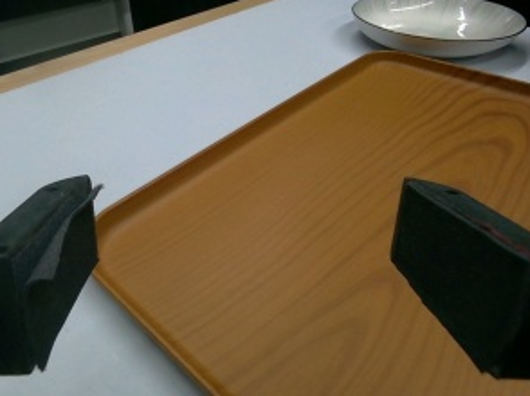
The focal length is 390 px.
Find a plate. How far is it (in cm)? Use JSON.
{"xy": [428, 24], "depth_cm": 48.6}
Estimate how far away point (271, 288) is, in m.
0.201
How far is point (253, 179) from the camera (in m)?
0.269
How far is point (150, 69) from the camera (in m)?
0.424
